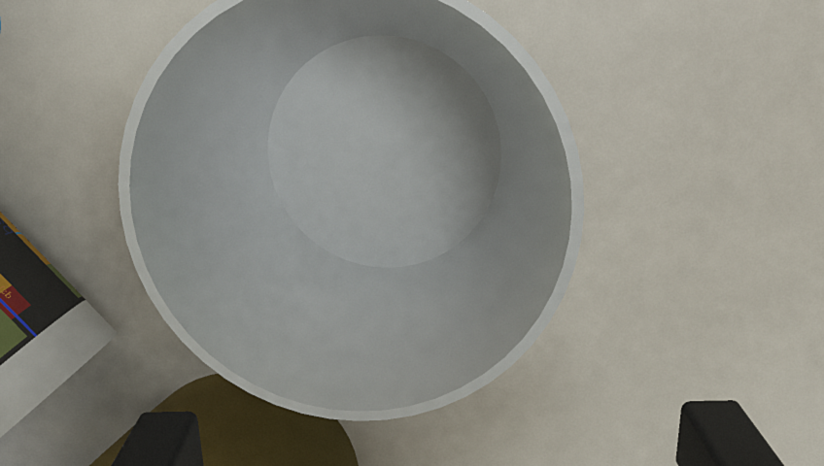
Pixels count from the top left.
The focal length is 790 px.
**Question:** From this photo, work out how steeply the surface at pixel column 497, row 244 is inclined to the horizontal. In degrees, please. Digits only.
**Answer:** 69

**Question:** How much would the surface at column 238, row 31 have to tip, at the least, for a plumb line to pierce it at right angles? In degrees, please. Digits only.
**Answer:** 82

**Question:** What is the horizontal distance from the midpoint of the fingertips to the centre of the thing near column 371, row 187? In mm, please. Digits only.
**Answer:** 48

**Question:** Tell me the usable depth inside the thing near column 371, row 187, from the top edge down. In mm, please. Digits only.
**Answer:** 67

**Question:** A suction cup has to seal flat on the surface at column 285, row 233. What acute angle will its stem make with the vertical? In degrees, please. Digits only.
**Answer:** 65

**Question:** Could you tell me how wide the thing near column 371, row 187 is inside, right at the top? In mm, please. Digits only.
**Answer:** 104

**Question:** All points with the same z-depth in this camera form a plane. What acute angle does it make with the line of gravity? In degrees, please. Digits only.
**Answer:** 72

